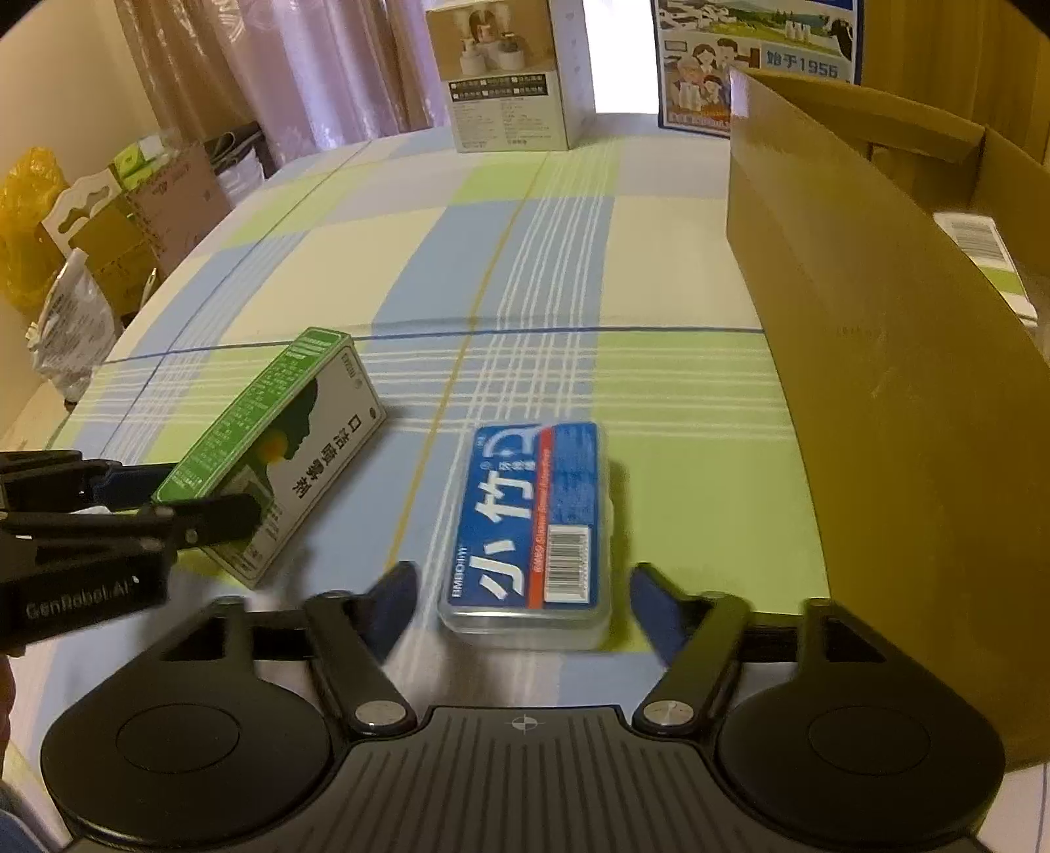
### What depth does the camera see the blue label seen at (526, 540) at? Answer in a sentence.
Judging by eye, the blue label seen at (526, 540) is 14.4 centimeters from the camera.

### Does the blue label seen at (526, 540) measure less than 2 centimeters from side to side? Return a boolean.
False

### What's the range from the camera to the cardboard box seen at (512, 60)? Answer in a sentence.
Seen from the camera, the cardboard box seen at (512, 60) lies at a depth of 37.1 centimeters.

